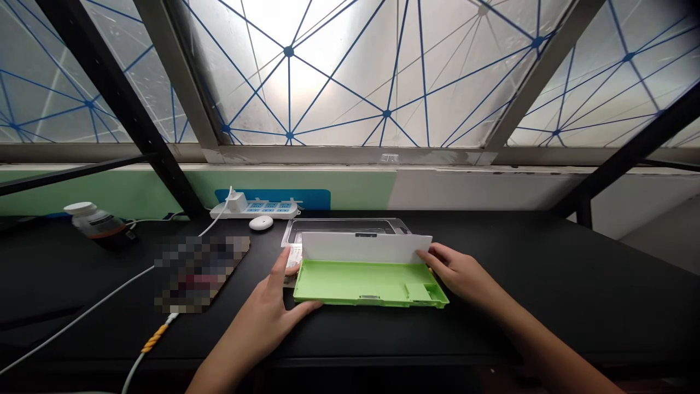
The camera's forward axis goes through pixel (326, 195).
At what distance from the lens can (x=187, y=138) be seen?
52.6cm

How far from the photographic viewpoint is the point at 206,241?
0.438 m

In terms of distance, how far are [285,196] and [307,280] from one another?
1.067 feet

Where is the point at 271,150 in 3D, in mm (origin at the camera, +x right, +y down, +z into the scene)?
(-163, -176, 508)

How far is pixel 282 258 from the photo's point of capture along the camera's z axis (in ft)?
0.851

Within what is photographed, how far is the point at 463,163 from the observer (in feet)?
1.775

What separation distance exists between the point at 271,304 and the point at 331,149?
47.5cm

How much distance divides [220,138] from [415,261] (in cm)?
61.4

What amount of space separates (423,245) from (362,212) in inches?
12.00

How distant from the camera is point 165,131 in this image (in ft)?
1.669

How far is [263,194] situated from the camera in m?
0.527

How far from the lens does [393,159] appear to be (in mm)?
474

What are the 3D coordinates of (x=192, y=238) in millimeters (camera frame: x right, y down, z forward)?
(-315, 135, 405)

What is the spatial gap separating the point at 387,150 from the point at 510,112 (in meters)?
0.328

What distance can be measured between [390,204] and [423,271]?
0.290 m

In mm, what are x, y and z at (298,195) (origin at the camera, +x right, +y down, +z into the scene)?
(-90, 0, 536)

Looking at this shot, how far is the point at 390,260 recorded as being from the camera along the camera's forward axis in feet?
1.032

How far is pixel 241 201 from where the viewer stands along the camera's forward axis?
0.479 m
